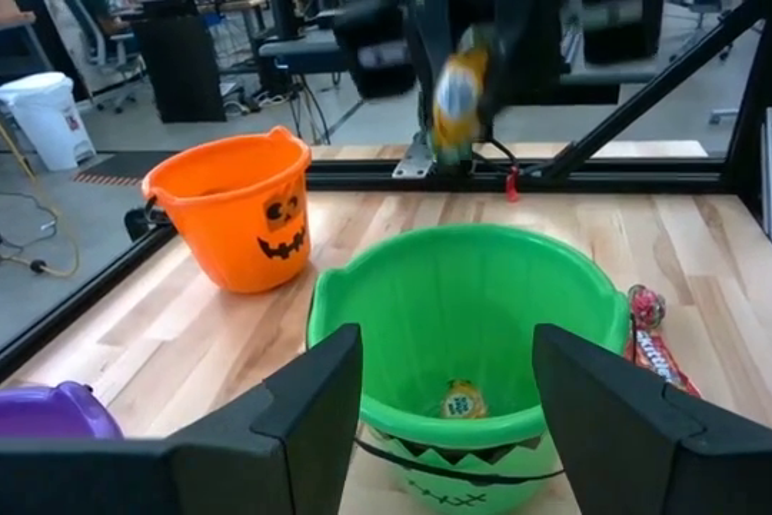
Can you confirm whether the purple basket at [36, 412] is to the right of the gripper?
No.
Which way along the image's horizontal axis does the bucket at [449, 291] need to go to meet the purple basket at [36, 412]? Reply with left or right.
Left.
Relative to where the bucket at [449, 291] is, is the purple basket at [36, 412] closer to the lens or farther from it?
Closer.
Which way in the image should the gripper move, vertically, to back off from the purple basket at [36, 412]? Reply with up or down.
Up.
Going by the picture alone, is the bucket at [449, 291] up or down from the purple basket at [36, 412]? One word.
Up.
